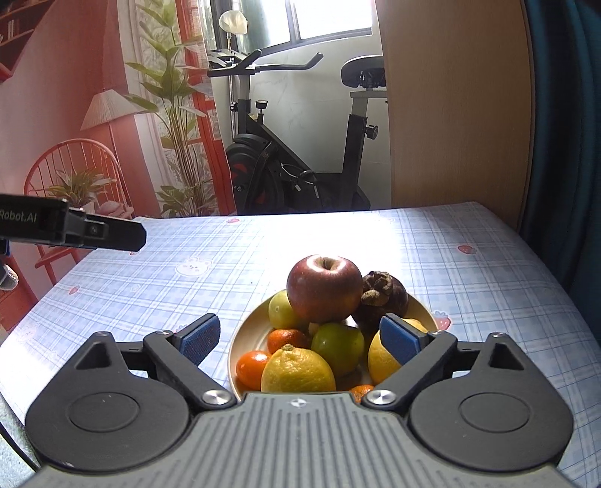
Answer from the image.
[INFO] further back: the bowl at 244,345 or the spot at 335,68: spot at 335,68
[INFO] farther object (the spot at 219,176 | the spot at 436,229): spot at 219,176
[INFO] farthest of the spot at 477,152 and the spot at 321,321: spot at 477,152
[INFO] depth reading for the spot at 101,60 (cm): 68.5
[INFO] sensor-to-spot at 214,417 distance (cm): 5.1
